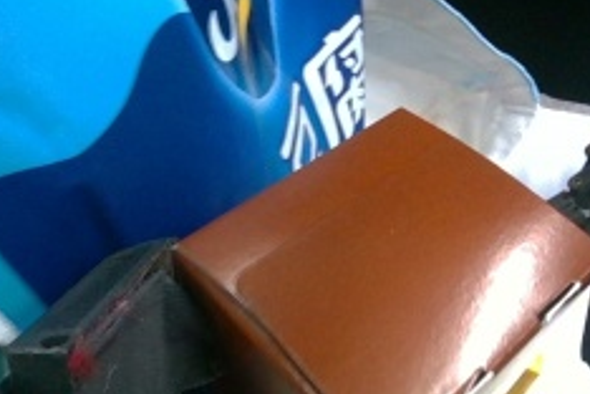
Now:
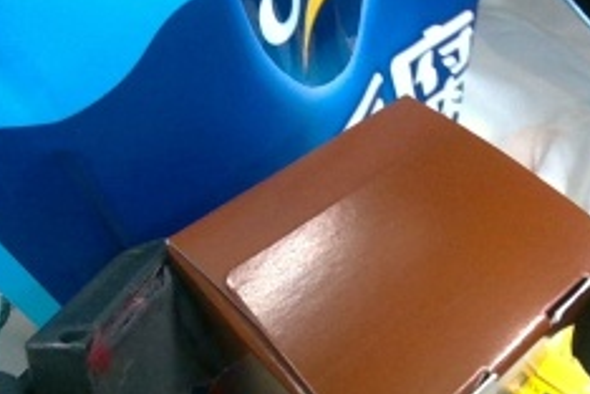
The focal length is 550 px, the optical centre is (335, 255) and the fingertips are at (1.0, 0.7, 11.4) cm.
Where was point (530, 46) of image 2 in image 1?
[402, 42]
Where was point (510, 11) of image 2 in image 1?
[382, 13]
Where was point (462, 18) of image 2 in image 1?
[353, 22]
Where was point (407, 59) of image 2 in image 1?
[315, 65]
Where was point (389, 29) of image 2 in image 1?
[297, 38]
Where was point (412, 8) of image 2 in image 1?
[312, 17]
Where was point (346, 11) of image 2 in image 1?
[262, 26]
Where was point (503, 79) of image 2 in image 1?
[381, 76]
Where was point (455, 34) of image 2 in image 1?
[349, 37]
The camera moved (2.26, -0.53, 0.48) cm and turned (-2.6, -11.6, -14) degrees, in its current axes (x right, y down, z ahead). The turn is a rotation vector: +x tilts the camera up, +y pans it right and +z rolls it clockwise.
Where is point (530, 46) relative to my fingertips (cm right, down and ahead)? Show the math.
Same point in image 1: (402, 42)
Lens distortion: small
Without the rotation = (402, 42) rotated by (2.6, 11.6, 14) degrees = (579, 38)
Shift in x = 579 - 530 = 49 px
Pixels from centre = 579 - 335 = 244 px
Depth = (focal length * move right - pixels from centre * move ahead) / shift = (550 * 2.26 - 244 * 0.48) / 49 = (1243 - 117.12) / 49 = 1125.88 / 49 = 23.0 cm
Right of the camera = (x - centre x) * depth / focal length = (530 - 335) * 23.0 / 550 = 8.2 cm
Down from the camera = (y - centre y) * depth / focal length = (46 - 255) * 23.0 / 550 = -8.7 cm
Offset = (right, down, depth) - fingertips = (8.2, -8.7, 23.0) - (1.0, 0.7, 11.4) = (7.2, -9.4, 11.6) cm
Between the fingers? no
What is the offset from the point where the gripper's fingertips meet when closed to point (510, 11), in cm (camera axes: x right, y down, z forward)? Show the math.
Same point in image 1: (382, 13)
Lens distortion: small
Without the rotation = (382, 13) rotated by (2.6, 11.6, 14) degrees = (565, 4)
Shift in x = 565 - 510 = 55 px
Pixels from centre = 565 - 335 = 230 px
Depth = (focal length * move right - pixels from centre * move ahead) / shift = (550 * 2.26 - 230 * 0.48) / 55 = (1243 - 110.4) / 55 = 1132.6 / 55 = 20.6 cm
Right of the camera = (x - centre x) * depth / focal length = (510 - 335) * 20.6 / 550 = 6.6 cm
Down from the camera = (y - centre y) * depth / focal length = (11 - 255) * 20.6 / 550 = -9.1 cm
Offset = (right, down, depth) - fingertips = (6.6, -9.1, 20.6) - (1.0, 0.7, 11.4) = (5.6, -9.8, 9.2) cm
Between the fingers? no
